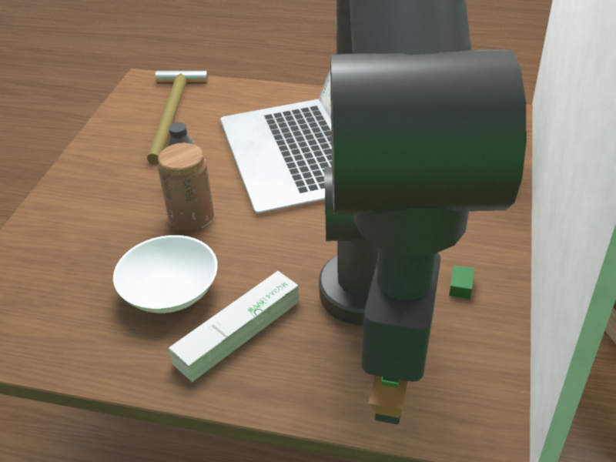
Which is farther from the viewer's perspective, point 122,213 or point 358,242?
point 122,213

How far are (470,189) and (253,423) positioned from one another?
1.996ft

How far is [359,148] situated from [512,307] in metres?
0.74

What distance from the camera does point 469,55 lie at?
1.439 ft

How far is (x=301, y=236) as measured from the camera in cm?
122.0

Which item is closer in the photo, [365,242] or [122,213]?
[365,242]

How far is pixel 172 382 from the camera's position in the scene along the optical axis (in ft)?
3.30

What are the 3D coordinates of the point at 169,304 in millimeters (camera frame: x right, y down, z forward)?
(-209, 111, 1109)

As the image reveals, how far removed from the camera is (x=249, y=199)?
129.0cm

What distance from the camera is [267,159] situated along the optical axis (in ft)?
4.48

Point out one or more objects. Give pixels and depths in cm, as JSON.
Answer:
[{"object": "bowl", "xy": [165, 273], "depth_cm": 115.8}, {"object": "hammer", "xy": [172, 105], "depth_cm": 149.3}]

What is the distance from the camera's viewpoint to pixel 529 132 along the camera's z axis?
4.671 feet

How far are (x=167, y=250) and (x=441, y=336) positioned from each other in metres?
0.45

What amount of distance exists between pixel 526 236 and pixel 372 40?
2.680ft

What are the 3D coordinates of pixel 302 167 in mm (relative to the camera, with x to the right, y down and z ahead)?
(-9, -115, 1340)

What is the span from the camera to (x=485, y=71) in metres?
0.42

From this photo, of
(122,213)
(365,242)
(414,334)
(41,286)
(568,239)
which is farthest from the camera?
(122,213)

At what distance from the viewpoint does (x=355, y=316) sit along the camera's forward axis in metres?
1.05
